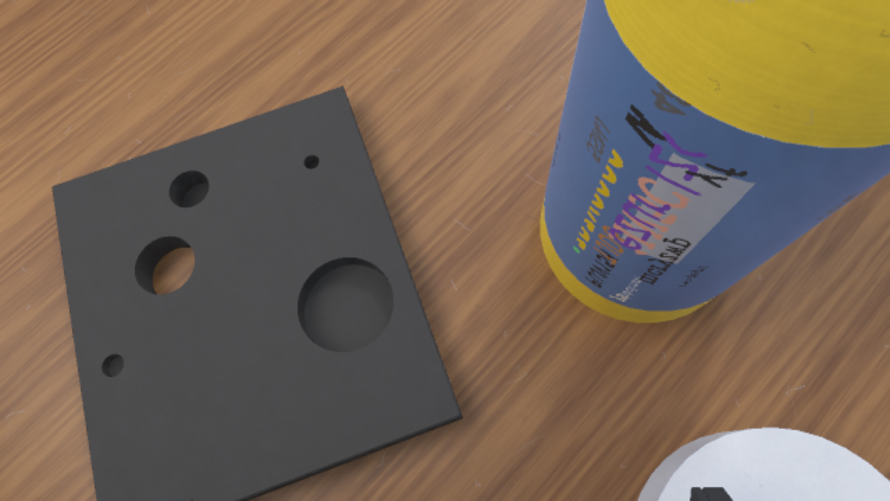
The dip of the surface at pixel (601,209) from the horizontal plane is 90 deg.
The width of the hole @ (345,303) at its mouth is 3 centimeters.
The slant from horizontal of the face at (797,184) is 90 deg.
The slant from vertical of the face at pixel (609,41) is 0 deg.
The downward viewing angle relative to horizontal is 70 deg.
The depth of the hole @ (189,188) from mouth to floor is 1 centimeter.
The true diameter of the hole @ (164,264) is 2 centimeters.
